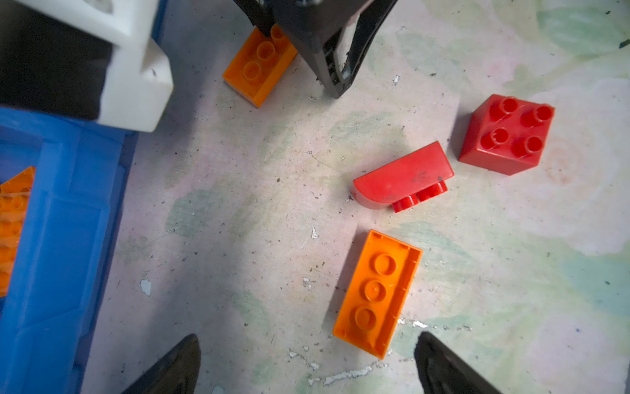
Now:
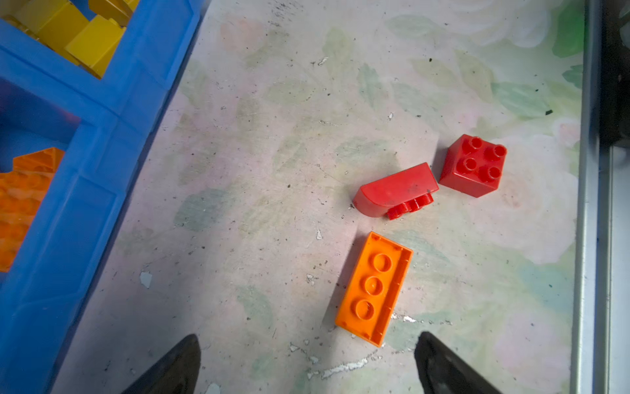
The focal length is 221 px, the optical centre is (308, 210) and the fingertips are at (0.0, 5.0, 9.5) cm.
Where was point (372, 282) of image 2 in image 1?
[374, 286]
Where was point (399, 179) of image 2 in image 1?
[402, 167]
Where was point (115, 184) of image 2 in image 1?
[97, 197]
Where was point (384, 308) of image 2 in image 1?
[388, 316]
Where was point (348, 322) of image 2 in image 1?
[348, 330]
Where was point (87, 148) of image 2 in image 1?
[54, 168]
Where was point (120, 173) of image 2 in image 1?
[100, 185]
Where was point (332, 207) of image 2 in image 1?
[328, 200]
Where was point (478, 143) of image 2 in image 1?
[512, 105]
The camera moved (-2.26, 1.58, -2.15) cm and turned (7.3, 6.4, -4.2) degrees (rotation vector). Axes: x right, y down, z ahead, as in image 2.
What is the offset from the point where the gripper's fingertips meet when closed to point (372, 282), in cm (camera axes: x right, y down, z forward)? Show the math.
Same point in image 1: (374, 286)
Lens distortion: small
Corrected for the turn = (374, 286) rotated by (-7.3, -6.4, 4.2) degrees = (344, 321)
Parallax in y = 321 - 282 = 39 px
Pixels from centre = 321 - 210 = 111 px
Depth = (focal length * move down - pixels from centre * move ahead) / parallax = (221 * 1.58 - 111 * (-2.15)) / 39 = (349.18 - (-238.65)) / 39 = 587.83 / 39 = 15.1 cm
Right of the camera ≈ 4.4 cm
Down from the camera ≈ 4.6 cm
From the fingertips = (right, down, depth) - fingertips = (4.4, 4.6, 15.1) - (0.0, 5.0, 9.5) = (4.4, -0.4, 5.6) cm
Between the fingers? no
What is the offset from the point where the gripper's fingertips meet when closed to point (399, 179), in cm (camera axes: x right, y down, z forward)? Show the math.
Same point in image 1: (402, 167)
Lens distortion: small
Corrected for the turn = (402, 167) rotated by (-7.3, -6.4, 4.2) degrees = (375, 203)
Parallax in x = 375 - 399 = -24 px
Pixels from centre = 375 - 308 = 67 px
Depth = (focal length * move right - pixels from centre * move ahead) / parallax = (221 * (-2.26) - 67 * (-2.15)) / (-24) = (-499.46 - (-144.05)) / (-24) = -355.41 / (-24) = 14.8 cm
Right of the camera = (x - centre x) * depth / focal length = (399 - 308) * 14.8 / 221 = 6.1 cm
Down from the camera = (y - centre y) * depth / focal length = (179 - 210) * 14.8 / 221 = -2.1 cm
From the fingertips = (right, down, depth) - fingertips = (6.1, -2.1, 14.8) - (0.0, 5.0, 9.5) = (6.1, -7.1, 5.3) cm
Between the fingers? no
